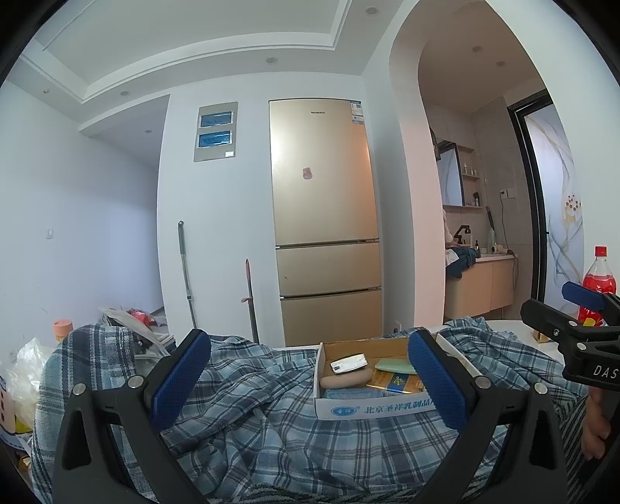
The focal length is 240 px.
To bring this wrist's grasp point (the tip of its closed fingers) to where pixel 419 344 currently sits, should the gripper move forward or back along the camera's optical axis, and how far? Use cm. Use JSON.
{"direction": "back", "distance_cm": 3.4}

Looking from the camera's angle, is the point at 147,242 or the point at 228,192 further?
the point at 147,242

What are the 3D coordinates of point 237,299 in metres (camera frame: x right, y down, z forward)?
(-0.506, 0.263, 1.607)

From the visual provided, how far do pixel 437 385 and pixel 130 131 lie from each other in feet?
10.305

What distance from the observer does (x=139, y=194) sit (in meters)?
2.721

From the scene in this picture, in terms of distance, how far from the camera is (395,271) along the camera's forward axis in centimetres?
154.6

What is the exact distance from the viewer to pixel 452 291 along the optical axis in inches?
53.55

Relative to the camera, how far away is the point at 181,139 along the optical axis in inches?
58.15

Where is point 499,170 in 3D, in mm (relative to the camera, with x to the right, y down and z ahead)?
(1742, -836, 1544)

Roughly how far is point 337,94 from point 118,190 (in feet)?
9.300

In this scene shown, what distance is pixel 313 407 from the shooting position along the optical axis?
29.5 centimetres

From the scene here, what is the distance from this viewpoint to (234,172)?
155.0 centimetres

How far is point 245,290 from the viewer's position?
5.282 feet

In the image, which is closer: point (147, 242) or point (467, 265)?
point (467, 265)

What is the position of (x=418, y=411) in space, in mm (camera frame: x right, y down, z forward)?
(143, 197, 245)

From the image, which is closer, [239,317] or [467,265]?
[467,265]

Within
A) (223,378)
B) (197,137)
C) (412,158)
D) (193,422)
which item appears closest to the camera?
(193,422)

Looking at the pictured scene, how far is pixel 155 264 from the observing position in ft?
10.323

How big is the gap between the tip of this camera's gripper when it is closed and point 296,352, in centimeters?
37.0

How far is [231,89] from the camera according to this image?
1.491 meters

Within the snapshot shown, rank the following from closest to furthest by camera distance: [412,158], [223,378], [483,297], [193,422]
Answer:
1. [193,422]
2. [223,378]
3. [412,158]
4. [483,297]

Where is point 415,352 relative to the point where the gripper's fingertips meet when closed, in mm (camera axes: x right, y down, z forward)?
(50, 9, -31)

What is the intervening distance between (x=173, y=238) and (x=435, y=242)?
69.23 inches

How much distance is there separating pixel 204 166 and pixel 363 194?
3.819 ft

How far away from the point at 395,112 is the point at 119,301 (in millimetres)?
3456

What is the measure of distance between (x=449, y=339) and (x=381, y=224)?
138.3 cm

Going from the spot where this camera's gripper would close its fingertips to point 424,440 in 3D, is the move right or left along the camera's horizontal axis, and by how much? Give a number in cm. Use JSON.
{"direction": "right", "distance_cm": 13.3}
